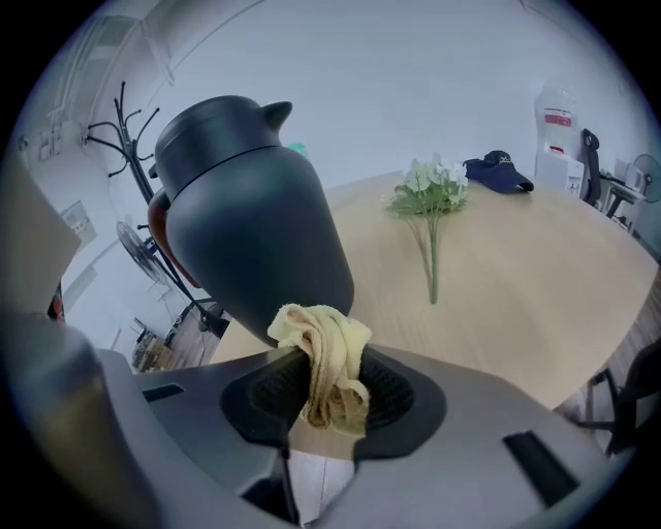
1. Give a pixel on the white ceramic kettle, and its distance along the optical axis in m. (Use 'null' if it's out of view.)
null
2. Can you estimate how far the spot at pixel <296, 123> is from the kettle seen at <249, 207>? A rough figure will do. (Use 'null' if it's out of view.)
It's about 1.01 m.
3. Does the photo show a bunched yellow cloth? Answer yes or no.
yes
